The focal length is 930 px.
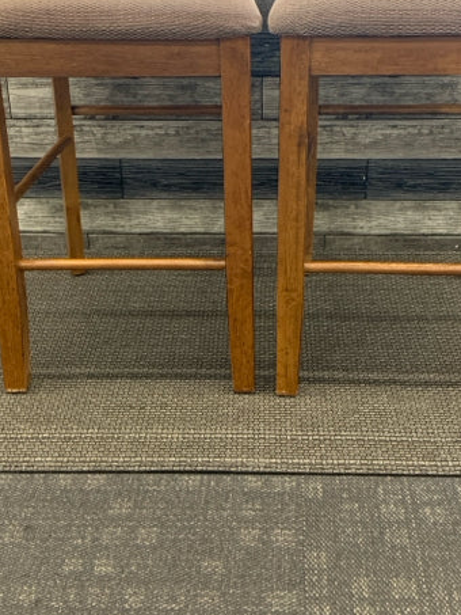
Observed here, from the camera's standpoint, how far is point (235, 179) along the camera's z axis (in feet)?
4.47

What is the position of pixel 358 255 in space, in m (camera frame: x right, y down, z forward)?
(0.27, -0.11, 1.96)

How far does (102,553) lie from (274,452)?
0.98 feet

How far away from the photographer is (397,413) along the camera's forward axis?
1.45 meters

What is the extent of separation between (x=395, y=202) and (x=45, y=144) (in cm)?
74

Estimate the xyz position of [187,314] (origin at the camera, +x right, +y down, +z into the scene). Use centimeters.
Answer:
(-8, 1, 175)

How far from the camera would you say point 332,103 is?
1.83 m

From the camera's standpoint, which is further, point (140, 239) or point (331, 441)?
point (140, 239)

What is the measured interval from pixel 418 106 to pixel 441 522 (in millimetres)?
776

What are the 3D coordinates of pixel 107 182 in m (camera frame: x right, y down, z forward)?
(-0.26, -0.26, 1.95)

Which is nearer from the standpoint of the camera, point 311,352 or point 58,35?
point 58,35

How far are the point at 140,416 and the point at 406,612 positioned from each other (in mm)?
531

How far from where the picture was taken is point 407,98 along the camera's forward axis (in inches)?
72.7

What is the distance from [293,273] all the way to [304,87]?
284mm

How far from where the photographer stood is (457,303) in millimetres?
1764

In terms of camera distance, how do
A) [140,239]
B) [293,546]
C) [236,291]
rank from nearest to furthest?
[293,546] < [236,291] < [140,239]

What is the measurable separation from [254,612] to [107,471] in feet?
1.10

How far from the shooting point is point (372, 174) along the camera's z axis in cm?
191

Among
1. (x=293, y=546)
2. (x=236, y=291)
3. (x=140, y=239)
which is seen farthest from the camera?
(x=140, y=239)

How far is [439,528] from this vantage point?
1231 mm

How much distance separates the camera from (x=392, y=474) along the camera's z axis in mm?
1328

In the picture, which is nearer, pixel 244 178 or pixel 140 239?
pixel 244 178

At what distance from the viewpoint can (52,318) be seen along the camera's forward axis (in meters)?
1.74
